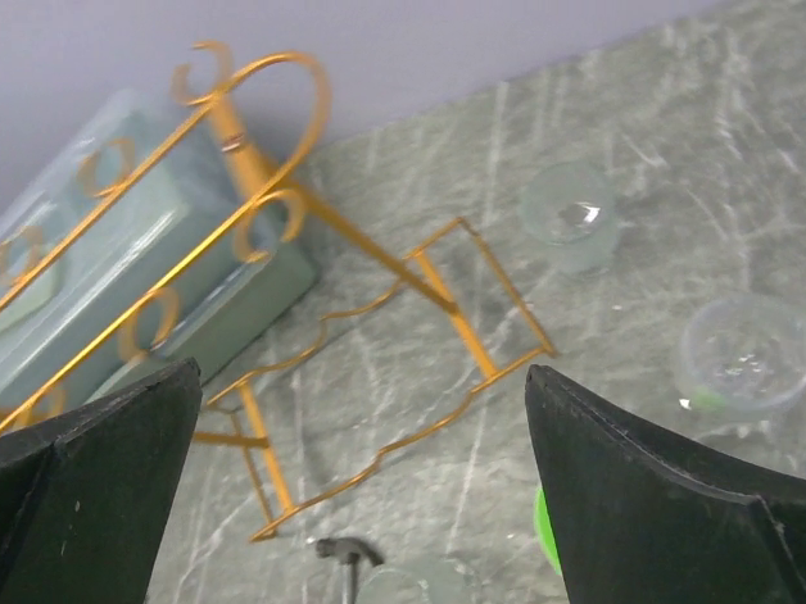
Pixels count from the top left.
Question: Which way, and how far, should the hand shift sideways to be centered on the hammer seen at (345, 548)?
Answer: About 2.8 cm to the left.

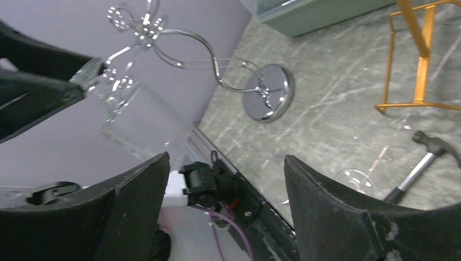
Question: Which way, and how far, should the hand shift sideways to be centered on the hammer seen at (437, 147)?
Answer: About 28.1 cm to the right.

